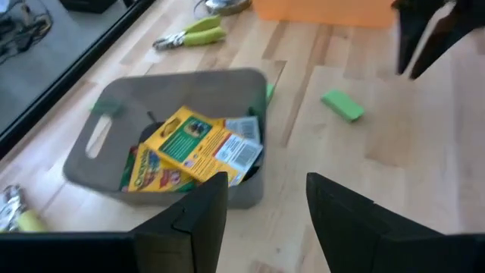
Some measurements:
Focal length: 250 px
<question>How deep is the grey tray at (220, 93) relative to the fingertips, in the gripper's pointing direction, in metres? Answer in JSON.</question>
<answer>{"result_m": 0.207}</answer>
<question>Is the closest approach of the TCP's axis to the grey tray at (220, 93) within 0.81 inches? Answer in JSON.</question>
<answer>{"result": false}</answer>
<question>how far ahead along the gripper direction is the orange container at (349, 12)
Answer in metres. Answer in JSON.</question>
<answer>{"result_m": 0.341}</answer>
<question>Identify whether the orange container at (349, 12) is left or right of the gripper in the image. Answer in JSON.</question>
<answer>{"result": "right"}</answer>
